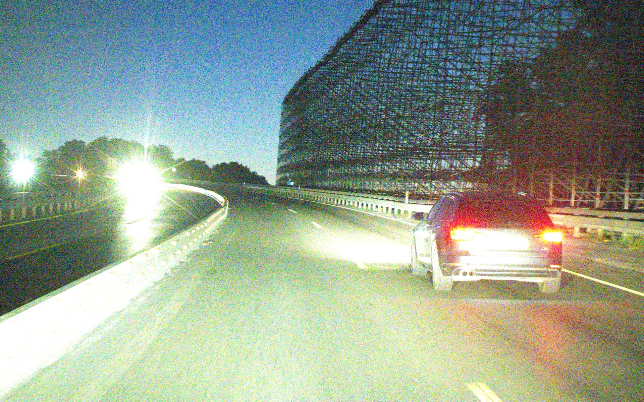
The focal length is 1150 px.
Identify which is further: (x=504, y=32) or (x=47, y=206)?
(x=504, y=32)

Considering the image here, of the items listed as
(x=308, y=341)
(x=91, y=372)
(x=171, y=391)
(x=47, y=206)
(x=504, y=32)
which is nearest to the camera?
(x=171, y=391)

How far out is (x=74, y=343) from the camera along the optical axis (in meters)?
10.2

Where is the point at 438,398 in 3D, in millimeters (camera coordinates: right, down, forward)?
(870, 1466, 8400)

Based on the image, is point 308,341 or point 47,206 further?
point 47,206

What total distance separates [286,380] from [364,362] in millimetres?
1123

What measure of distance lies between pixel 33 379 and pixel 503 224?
7.72m

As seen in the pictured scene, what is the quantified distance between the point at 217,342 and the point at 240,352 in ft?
2.15

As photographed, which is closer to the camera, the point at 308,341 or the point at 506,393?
the point at 506,393

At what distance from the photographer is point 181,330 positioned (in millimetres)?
12069

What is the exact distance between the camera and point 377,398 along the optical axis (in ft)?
27.3

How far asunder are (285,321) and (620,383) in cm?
460

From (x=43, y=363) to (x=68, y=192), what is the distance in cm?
4147

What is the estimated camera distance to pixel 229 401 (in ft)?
27.0

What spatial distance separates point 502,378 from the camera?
30.9ft

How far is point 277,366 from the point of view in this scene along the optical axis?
9.79 m

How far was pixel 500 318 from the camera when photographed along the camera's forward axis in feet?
44.8

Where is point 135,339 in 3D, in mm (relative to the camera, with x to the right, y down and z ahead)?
(-1825, 1401, 11394)

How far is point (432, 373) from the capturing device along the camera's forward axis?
31.0ft

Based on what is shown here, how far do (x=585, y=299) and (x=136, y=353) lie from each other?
25.3ft

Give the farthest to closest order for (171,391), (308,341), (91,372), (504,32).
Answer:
(504,32)
(308,341)
(91,372)
(171,391)

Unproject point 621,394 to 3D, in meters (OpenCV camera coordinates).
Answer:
(2.32, 1.51, 8.83)

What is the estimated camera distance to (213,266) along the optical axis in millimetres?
20796
